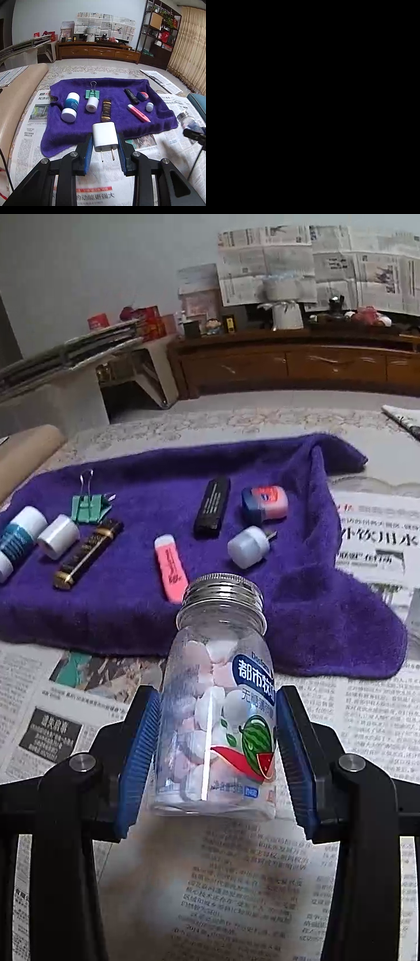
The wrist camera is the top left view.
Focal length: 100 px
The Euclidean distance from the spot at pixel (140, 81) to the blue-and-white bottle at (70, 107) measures 29 centimeters.
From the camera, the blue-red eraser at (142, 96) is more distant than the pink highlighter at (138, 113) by 5 centimeters.
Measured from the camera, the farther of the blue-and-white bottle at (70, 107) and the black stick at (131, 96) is the black stick.
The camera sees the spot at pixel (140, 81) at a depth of 37 centimeters.
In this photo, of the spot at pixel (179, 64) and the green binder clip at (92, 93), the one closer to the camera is the green binder clip at (92, 93).
